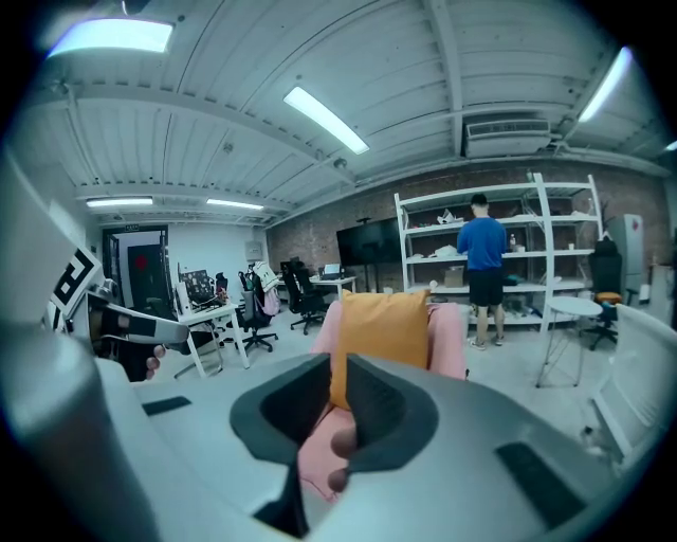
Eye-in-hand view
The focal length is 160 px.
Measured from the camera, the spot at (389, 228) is 2.5 m away.
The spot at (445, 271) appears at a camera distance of 1.9 m.
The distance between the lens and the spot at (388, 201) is 2.8 m.
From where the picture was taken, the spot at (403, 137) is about 1.9 m away.
